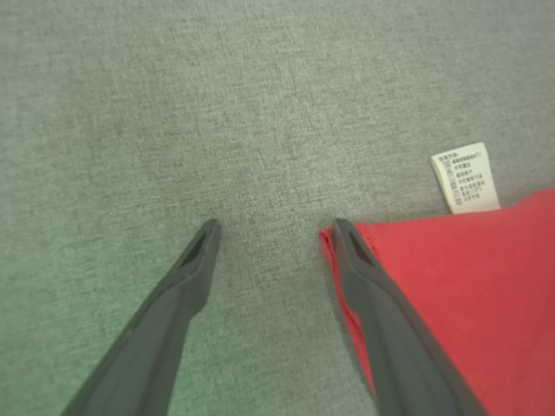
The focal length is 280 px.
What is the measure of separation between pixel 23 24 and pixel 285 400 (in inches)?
6.55

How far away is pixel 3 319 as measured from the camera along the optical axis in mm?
84

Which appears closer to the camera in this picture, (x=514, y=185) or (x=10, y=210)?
(x=10, y=210)

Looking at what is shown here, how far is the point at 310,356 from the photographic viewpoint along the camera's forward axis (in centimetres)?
10.3

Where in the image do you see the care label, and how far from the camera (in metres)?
[466, 177], 0.124 metres

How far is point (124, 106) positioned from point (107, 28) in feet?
0.102

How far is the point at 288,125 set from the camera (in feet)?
0.358

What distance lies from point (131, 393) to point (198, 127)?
8.2 centimetres

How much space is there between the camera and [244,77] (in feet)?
0.354

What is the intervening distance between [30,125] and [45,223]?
34mm

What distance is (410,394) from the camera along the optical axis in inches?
2.25

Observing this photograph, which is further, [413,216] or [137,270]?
[413,216]

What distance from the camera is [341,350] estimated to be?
0.346 ft

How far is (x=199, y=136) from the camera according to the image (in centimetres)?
10.2

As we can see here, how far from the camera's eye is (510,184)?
131mm

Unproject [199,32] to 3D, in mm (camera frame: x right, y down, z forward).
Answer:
(-30, -67, 107)

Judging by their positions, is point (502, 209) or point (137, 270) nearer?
point (137, 270)

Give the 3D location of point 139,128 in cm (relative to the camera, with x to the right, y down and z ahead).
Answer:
(-4.8, -2.8, 9.8)
